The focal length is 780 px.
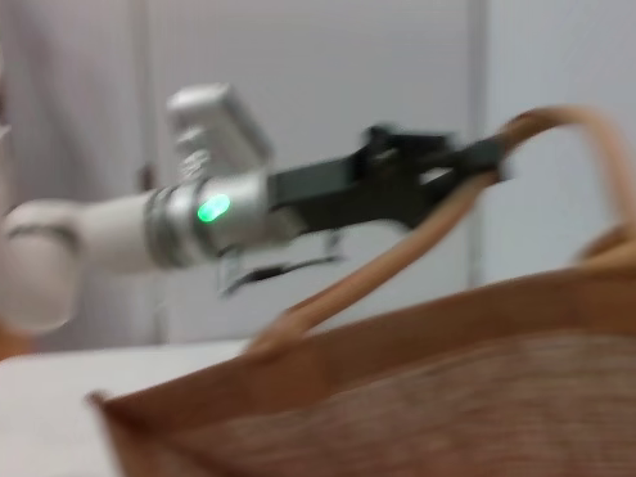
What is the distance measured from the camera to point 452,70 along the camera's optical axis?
779 mm

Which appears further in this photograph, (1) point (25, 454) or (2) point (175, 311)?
(2) point (175, 311)

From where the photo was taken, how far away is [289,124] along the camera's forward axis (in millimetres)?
793

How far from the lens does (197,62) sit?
77.7cm

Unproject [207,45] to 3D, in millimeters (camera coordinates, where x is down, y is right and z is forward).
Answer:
(-192, -110, 772)

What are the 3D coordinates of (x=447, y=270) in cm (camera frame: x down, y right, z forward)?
(3.6, 14.5, 86.7)

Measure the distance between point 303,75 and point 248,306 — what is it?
0.905 feet

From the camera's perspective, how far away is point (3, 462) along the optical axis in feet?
2.042

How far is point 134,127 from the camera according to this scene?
79.9cm

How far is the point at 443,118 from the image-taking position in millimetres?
791

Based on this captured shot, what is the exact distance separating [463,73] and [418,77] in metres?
0.045

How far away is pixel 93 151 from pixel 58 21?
13.1 centimetres

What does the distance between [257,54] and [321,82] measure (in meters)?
0.070

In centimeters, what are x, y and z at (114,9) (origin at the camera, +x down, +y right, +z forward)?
(-22.5, -20.0, 76.7)

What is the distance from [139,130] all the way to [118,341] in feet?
0.875

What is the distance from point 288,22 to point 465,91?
191mm

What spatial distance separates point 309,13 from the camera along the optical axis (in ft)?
2.499

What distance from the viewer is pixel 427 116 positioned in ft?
2.592

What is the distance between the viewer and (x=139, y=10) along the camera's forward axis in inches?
30.13
